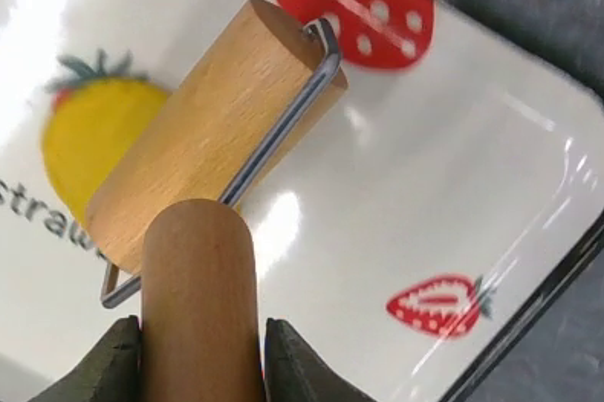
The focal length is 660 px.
Q1. Determine whether the wooden roller @ [245, 81] is narrower than 1.2 cm.
A1. No.

Q2. Okay, and how long is the wooden roller @ [245, 81]?
A2. 9.3 cm.

